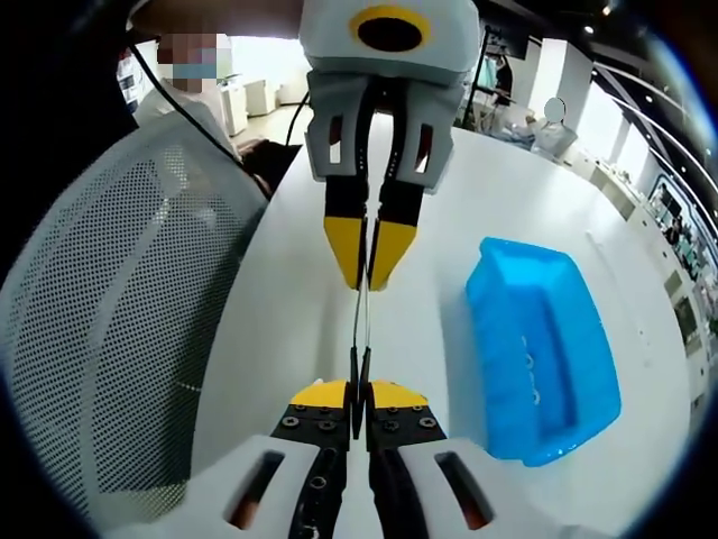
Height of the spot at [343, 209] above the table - 9 cm
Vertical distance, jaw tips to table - 2 cm
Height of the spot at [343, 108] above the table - 13 cm
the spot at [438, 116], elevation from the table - 14 cm
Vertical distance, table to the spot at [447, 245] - 0 cm
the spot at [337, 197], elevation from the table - 9 cm
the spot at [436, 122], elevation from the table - 13 cm
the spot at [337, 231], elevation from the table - 7 cm
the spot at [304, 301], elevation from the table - 0 cm
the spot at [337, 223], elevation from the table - 8 cm
